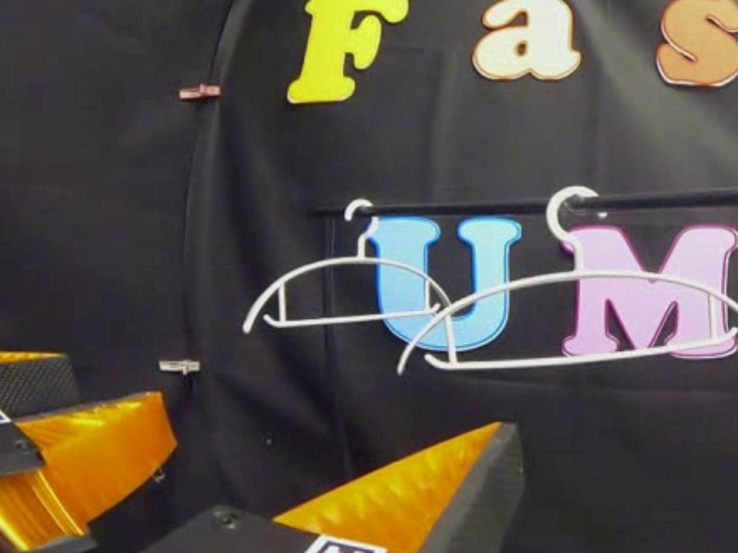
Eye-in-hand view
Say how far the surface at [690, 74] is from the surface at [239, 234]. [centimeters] The distance is about 108.5 centimeters.
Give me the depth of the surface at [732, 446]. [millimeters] 885 millimeters from the camera.
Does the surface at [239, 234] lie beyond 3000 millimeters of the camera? No.
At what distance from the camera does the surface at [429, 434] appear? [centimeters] Maybe 113.8 centimeters.
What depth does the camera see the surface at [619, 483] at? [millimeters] 980 millimeters, roughly.
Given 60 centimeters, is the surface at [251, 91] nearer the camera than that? No.
